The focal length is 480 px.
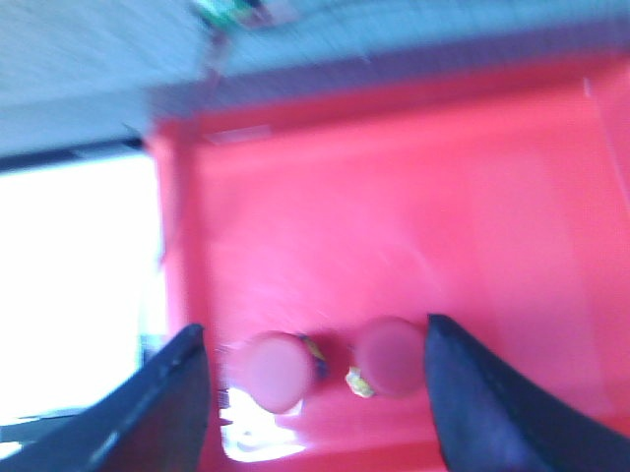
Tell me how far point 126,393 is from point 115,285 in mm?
271

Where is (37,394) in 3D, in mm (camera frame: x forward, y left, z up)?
(314, 181, -109)

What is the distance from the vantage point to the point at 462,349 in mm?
95

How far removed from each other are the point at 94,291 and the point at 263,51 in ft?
0.650

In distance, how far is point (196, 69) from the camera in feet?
0.861

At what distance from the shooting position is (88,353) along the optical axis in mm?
320

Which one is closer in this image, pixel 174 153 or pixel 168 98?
pixel 168 98

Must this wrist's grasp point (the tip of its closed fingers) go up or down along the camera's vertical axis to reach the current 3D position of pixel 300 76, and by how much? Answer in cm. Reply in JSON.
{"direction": "up", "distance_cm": 11.4}

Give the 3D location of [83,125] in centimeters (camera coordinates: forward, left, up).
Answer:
(28.5, 13.8, 5.9)

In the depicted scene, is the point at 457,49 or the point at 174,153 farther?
the point at 174,153

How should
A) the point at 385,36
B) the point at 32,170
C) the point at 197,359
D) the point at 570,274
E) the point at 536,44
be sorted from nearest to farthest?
the point at 197,359 → the point at 385,36 → the point at 536,44 → the point at 570,274 → the point at 32,170

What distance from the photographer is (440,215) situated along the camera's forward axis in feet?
1.072

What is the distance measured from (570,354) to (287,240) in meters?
0.192

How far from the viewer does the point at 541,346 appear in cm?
30.1

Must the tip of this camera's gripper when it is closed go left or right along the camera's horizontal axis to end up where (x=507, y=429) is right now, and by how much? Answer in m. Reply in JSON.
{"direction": "right", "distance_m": 0.028}

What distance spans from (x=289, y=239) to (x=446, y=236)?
10.6 centimetres

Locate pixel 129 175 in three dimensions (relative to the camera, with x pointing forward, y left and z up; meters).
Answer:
(0.352, 0.137, 0.036)

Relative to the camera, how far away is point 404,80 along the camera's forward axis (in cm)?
29.4

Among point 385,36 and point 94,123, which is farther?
point 94,123

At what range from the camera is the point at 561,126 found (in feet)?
1.113

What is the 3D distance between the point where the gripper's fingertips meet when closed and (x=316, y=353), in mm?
170

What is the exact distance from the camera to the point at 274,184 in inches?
13.41

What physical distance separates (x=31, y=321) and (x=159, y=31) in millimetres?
210

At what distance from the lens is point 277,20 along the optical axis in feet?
0.862

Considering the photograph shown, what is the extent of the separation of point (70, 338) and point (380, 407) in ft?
0.682

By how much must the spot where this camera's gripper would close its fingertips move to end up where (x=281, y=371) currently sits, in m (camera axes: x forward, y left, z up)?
(0.117, 0.019, -0.039)

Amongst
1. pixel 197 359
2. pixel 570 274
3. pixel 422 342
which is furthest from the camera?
pixel 570 274
